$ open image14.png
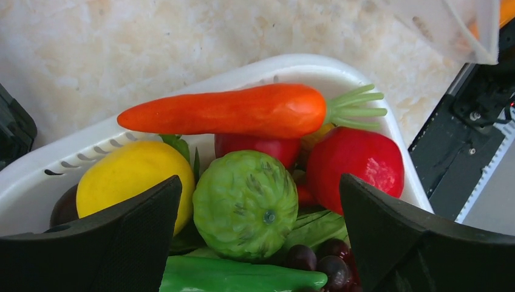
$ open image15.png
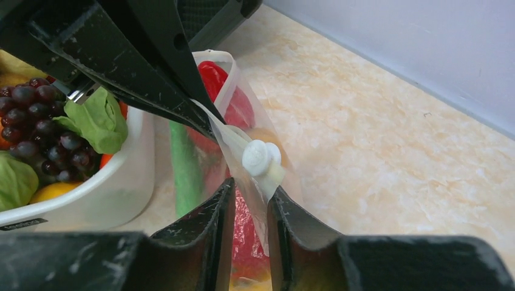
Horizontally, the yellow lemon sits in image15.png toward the left.
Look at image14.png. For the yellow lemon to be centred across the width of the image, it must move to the right.
